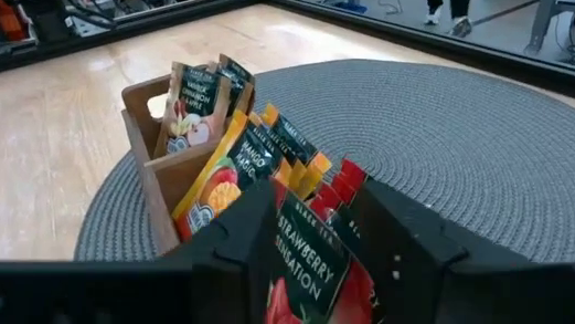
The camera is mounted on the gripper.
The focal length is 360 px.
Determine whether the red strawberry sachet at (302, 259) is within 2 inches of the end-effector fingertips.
yes
